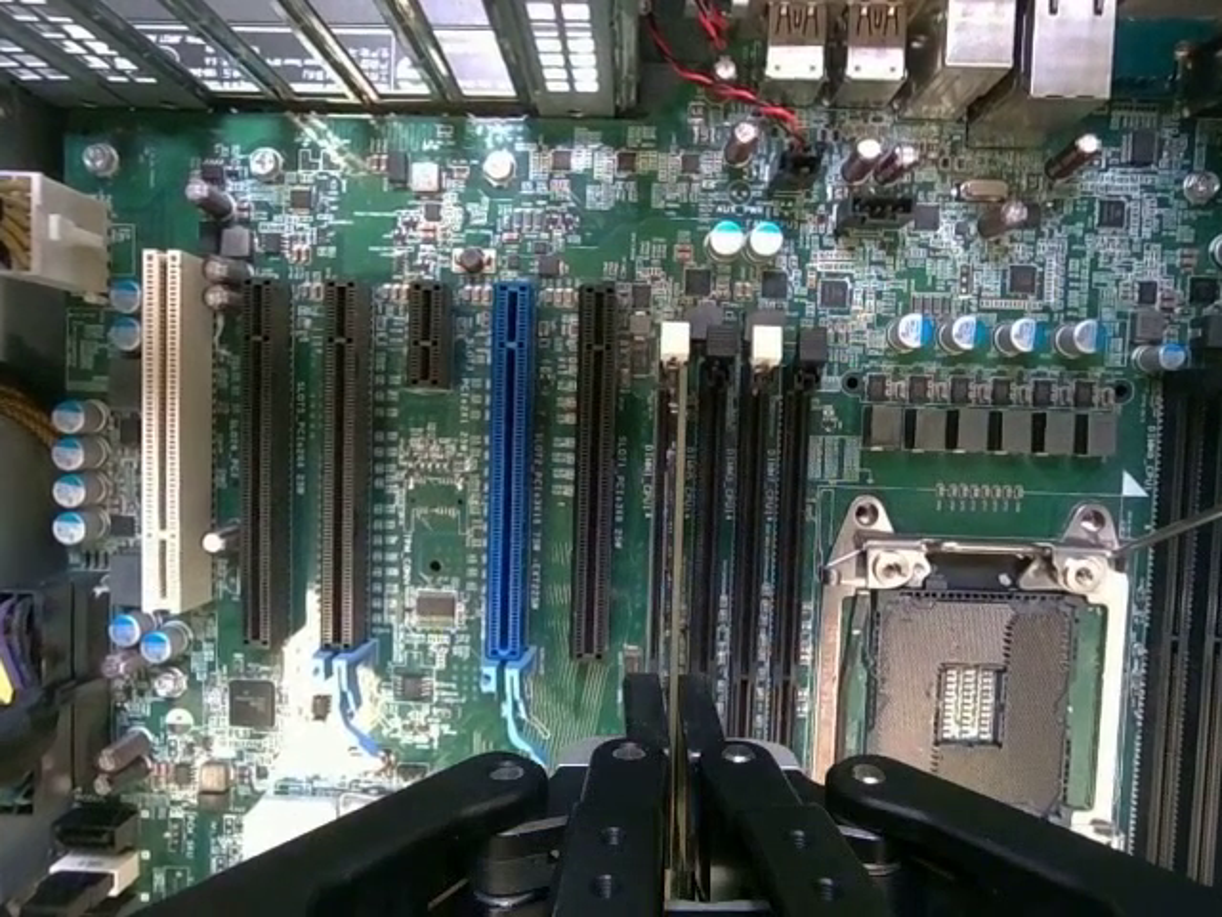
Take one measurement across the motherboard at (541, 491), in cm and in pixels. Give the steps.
True span ≈ 26.7 cm
Edges: (97, 505), (1158, 472)
Span in the image = √((1158 − 97)² + (505 − 472)²) = 1062 px
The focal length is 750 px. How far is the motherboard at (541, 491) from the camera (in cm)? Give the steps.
Depth = focal length × true span ÷ span in the image = 750 × 26.7 ÷ 1062 = 18.9 cm
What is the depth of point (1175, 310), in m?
0.182
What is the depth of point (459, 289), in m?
0.187
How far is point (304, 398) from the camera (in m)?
0.189
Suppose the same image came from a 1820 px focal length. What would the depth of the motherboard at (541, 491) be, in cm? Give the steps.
Depth = focal length × true span ÷ span in the image = 1820 × 26.7 ÷ 1062 = 45.8 cm
